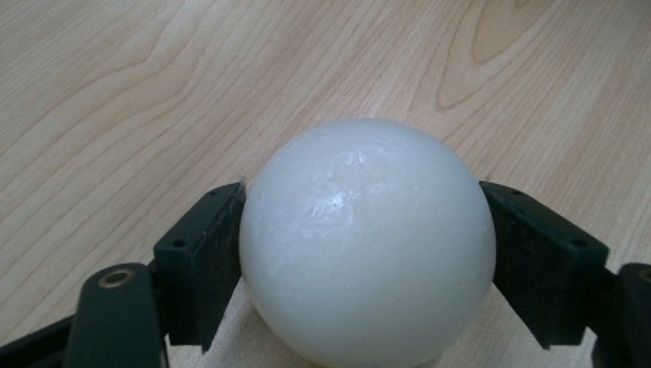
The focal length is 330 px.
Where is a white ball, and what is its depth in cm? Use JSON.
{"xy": [367, 233], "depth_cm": 6.9}
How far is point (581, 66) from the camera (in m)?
0.135
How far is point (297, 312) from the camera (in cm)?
6.9
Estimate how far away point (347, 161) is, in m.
0.075
